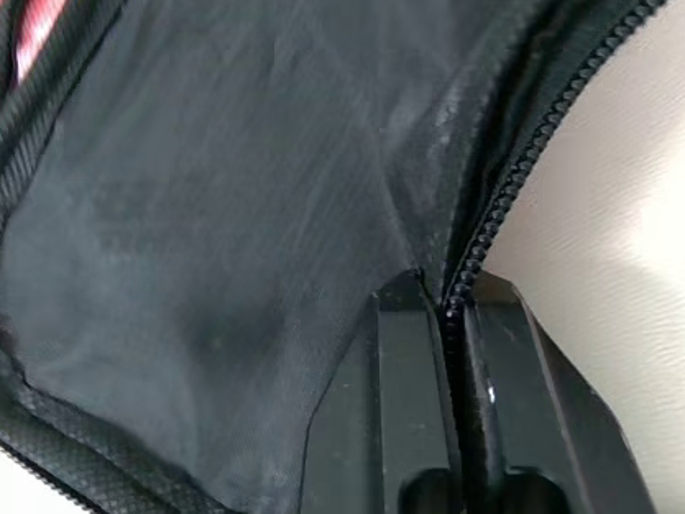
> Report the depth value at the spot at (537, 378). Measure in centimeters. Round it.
It's about 7 centimeters away.
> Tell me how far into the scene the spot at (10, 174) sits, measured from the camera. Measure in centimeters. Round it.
Around 14 centimeters.
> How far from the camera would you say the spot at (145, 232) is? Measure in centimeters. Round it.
The spot at (145, 232) sits about 13 centimeters away.
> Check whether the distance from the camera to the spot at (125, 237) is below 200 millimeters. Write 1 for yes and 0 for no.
1
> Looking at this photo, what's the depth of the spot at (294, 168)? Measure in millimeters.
I'd say 120 millimeters.
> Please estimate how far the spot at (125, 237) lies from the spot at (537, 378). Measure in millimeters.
Estimated: 87 millimeters.
